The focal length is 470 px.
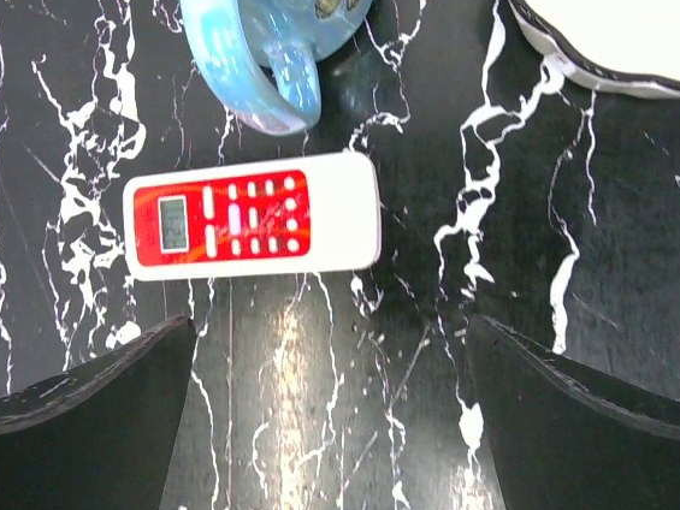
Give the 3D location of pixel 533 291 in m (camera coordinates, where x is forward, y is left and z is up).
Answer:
(0.213, -0.088, -0.017)

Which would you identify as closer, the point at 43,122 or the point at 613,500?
the point at 613,500

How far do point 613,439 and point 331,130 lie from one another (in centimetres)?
19.2

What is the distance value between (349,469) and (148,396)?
153 mm

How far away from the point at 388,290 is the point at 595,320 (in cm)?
9.3

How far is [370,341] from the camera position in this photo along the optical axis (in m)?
0.231

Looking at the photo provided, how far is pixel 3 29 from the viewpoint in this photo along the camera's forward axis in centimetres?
28.2

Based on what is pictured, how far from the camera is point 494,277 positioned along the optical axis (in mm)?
217

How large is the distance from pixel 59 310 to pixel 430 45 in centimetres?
25.2

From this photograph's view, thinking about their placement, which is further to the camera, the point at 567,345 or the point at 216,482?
the point at 216,482

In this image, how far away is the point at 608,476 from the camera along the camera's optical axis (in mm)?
72

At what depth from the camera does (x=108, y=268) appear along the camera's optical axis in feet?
0.875

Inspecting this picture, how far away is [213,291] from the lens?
0.824 feet

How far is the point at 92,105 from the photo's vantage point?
0.268 m

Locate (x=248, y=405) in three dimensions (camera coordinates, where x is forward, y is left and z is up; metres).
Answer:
(0.247, 0.049, -0.080)

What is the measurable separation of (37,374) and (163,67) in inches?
7.74

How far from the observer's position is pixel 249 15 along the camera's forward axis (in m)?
0.175

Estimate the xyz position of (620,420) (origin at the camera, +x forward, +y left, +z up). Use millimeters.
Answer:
(69, -42, -25)

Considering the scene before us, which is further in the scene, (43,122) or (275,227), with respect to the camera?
(43,122)

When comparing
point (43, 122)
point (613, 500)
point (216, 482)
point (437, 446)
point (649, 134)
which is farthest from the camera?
point (43, 122)

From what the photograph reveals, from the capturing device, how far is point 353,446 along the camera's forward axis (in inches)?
9.21

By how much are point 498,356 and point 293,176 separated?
13.5cm

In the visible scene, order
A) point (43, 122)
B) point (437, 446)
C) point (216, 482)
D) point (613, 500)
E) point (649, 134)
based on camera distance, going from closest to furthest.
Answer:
point (613, 500), point (649, 134), point (437, 446), point (216, 482), point (43, 122)
